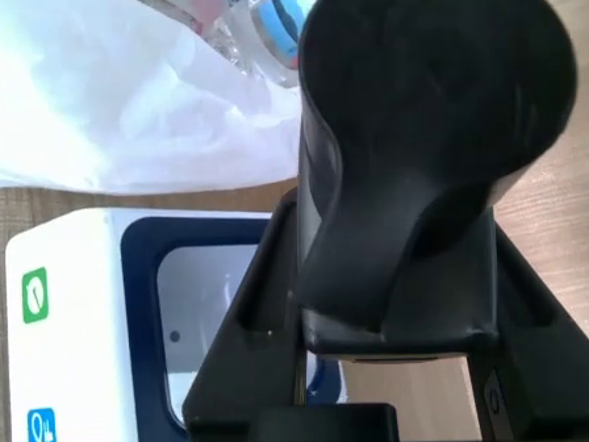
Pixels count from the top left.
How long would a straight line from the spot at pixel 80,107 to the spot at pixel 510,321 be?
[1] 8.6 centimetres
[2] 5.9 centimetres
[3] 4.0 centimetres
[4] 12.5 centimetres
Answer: 4
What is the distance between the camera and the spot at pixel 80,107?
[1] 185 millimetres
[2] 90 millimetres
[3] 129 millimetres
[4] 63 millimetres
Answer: 3
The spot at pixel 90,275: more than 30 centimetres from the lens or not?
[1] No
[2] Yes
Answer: 1
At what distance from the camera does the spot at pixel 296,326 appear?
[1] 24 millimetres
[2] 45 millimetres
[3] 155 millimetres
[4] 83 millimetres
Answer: 4
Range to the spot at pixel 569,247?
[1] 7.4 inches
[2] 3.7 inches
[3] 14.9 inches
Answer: 3
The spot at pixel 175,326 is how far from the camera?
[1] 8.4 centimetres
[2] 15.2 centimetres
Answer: 2
